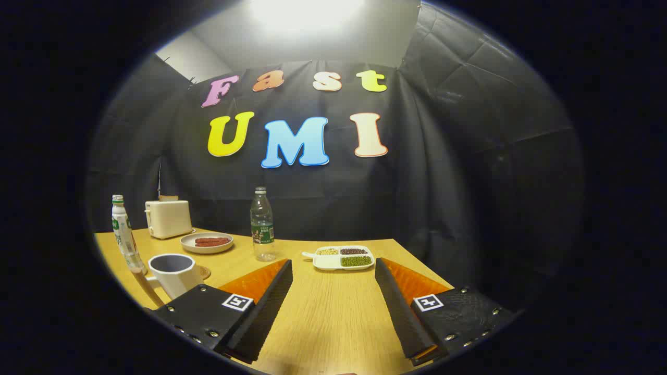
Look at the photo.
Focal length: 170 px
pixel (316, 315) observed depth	17.8 centimeters
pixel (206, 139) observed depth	73.8 centimeters
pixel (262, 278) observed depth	10.1 centimeters
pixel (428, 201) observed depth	71.4 centimeters
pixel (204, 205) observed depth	69.6 centimeters
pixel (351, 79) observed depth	86.9 centimeters
